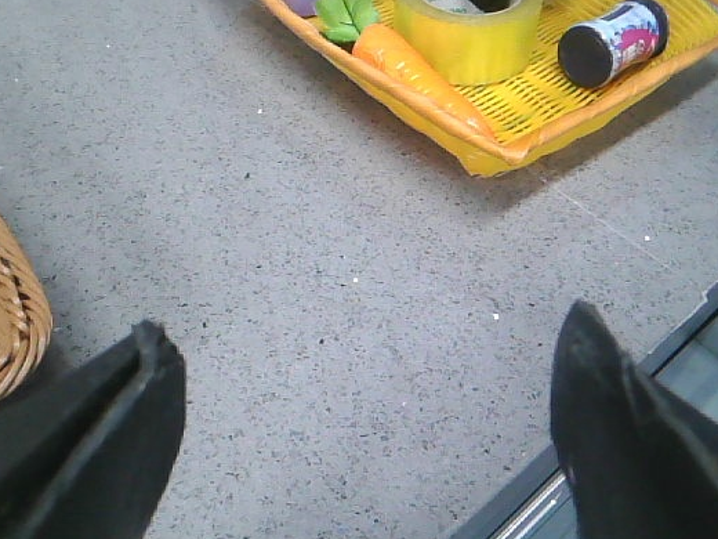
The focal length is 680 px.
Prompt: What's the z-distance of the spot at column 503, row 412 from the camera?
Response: 33.3 cm

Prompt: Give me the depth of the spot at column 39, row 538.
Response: 7.3 cm

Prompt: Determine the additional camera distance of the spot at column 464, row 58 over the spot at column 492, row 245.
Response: 7.7 cm

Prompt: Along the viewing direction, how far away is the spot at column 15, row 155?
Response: 44.3 cm

